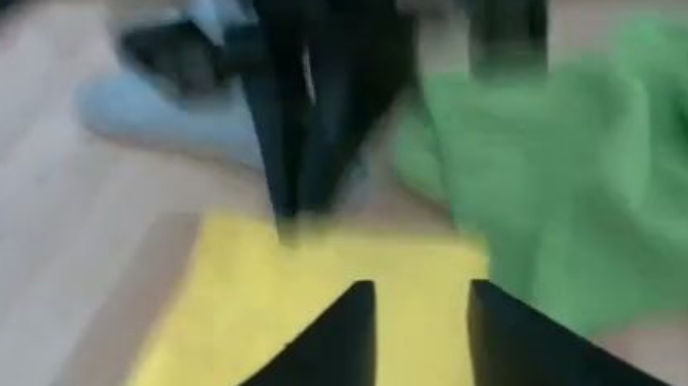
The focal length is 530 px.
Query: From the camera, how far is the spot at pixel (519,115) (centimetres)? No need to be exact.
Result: 31
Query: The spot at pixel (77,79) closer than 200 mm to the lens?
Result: no
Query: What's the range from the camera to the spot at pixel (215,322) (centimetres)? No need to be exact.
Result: 26
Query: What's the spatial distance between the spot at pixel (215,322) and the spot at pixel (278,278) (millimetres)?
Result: 37
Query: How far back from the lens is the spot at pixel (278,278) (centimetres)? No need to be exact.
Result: 27
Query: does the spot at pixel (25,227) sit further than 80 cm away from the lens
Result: no
